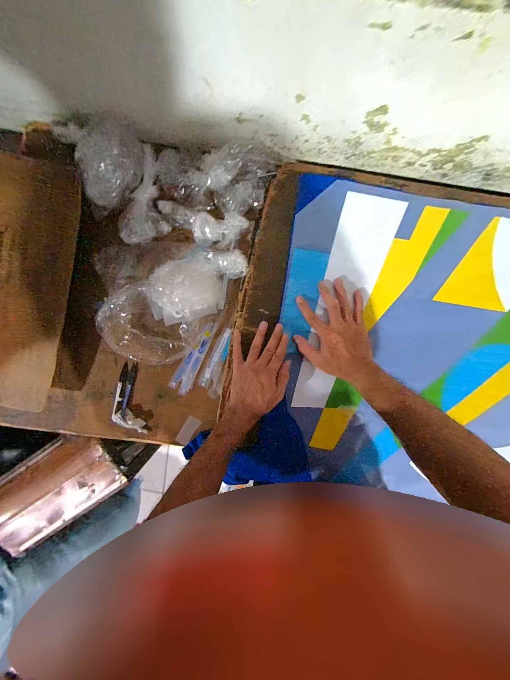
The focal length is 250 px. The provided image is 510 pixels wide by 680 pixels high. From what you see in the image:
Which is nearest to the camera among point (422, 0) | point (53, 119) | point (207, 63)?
point (422, 0)

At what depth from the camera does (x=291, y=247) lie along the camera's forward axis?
1.535 feet

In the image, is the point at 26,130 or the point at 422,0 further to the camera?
the point at 26,130

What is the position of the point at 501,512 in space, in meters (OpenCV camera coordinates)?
(0.261, 0.182, 0.264)

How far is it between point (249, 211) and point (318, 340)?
0.954 ft

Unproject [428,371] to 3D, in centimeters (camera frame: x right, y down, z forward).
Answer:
(33.2, 6.1, 47.7)

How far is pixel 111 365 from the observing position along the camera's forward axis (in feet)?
1.699

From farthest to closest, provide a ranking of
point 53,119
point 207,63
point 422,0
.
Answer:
point 53,119, point 207,63, point 422,0

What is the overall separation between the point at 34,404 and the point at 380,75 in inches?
29.40

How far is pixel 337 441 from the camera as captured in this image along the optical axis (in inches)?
19.11

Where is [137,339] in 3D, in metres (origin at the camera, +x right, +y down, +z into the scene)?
(-0.237, 0.000, 0.504)

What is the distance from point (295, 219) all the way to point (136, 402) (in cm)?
47.9

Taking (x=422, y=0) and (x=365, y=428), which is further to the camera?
(x=365, y=428)

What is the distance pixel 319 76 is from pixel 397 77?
0.096 m

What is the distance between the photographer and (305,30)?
276mm

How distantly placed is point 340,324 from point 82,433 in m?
0.563

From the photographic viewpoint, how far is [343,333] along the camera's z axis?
443mm

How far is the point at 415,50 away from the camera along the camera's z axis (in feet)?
0.909

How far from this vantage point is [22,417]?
0.492 metres

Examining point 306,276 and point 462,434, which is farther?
point 306,276

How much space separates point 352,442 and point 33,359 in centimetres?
61.6

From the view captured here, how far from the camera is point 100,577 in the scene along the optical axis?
336 mm

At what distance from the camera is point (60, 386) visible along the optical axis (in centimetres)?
48.7
